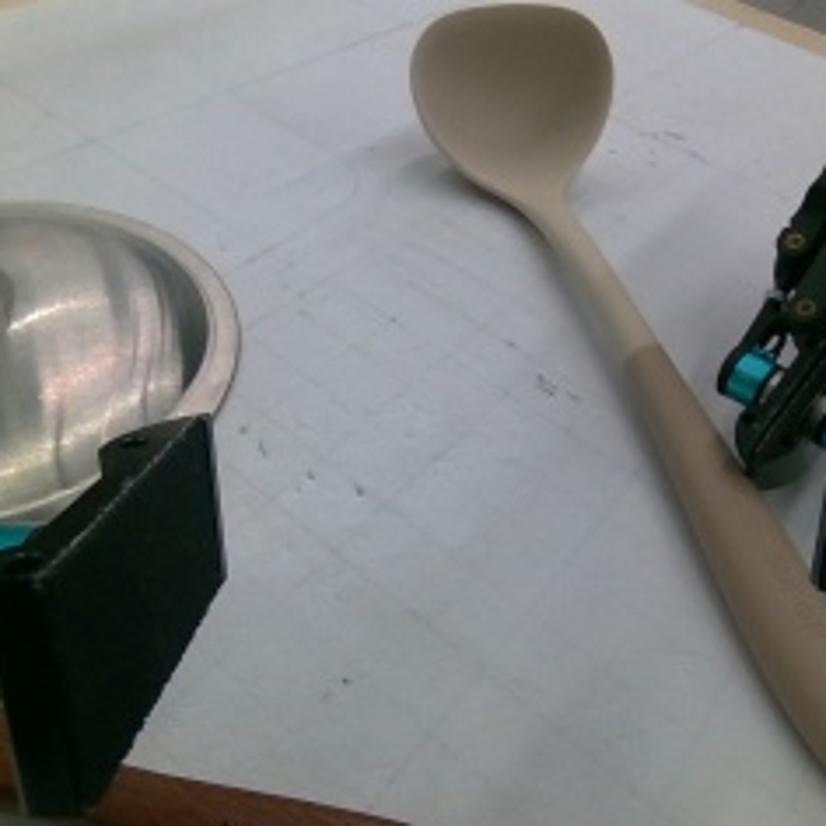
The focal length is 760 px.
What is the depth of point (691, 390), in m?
0.231
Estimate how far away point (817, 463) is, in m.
0.239
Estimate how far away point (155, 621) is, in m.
0.083
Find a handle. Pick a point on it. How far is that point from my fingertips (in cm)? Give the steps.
Where the fingertips would meet: at (509, 470), depth ≈ 11.4 cm
Handle: at (796, 638), depth ≈ 18.0 cm
Ahead = object depth - fingertip depth = 18.0 - 11.4 = 6.6 cm
Right of the fingertips ≈ 7.4 cm
Down from the fingertips ≈ 4.5 cm
Total distance = √(ahead² + right² + down²) = √(6.6² + 7.4² + 4.5²) = 10.9 cm
